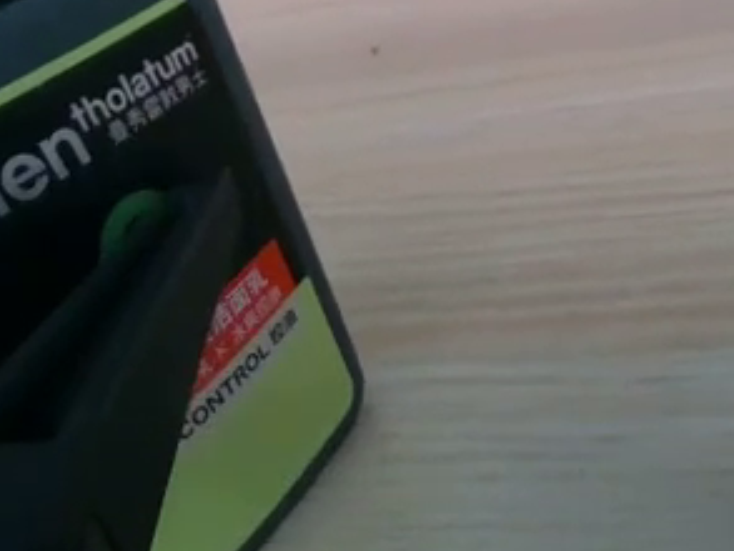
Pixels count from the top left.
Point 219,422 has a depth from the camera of 0.146 m.
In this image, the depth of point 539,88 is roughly 0.266 m.
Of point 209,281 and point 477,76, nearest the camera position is point 209,281.
